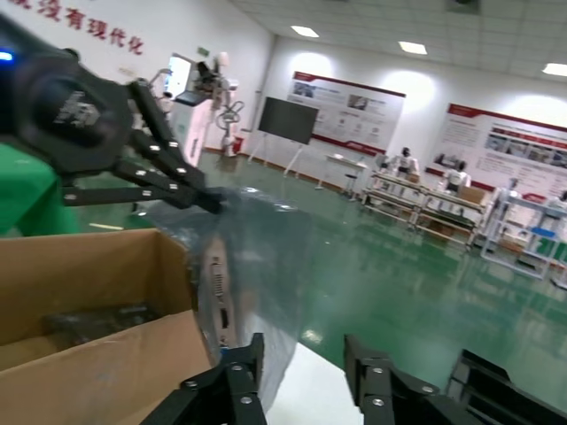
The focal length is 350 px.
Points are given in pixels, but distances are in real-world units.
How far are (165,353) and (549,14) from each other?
5.798 metres

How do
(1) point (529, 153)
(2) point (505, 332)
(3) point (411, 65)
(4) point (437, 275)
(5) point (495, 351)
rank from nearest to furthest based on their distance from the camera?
(5) point (495, 351) < (2) point (505, 332) < (4) point (437, 275) < (1) point (529, 153) < (3) point (411, 65)

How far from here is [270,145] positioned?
781.2cm

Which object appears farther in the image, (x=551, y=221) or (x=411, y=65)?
(x=411, y=65)

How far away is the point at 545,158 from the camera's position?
5.671m

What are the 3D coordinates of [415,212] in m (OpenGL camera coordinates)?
(2.258, 0.031, -5.998)

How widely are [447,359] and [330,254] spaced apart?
61.54 inches

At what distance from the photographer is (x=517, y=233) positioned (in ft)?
17.740

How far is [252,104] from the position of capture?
27.616ft

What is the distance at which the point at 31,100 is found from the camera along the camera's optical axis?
0.213 meters

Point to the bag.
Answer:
[266,257]

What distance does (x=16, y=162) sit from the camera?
1.206 m

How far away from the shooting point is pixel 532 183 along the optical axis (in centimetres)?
573.9

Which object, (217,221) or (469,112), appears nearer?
(217,221)

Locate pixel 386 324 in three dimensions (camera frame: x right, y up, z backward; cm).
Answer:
(73.5, -79.7, -251.2)

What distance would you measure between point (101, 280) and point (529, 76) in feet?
24.248

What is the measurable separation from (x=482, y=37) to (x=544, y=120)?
71.14 inches

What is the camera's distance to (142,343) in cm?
35.7
